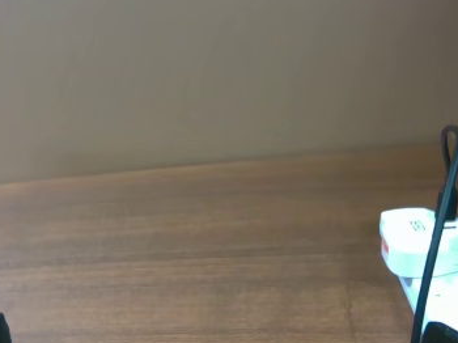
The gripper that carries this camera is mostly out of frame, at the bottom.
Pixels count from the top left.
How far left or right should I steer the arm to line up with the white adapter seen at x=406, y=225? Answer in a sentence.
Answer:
Taken left-right from the claw, the white adapter seen at x=406, y=225 is located 5.9 inches to the right.
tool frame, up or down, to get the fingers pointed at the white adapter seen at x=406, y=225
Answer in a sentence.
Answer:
In the gripper frame, the vertical direction toward the white adapter seen at x=406, y=225 is down.
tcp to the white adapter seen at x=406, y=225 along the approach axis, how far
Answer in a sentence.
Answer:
The axial distance from the jaws to the white adapter seen at x=406, y=225 is 8.6 inches.
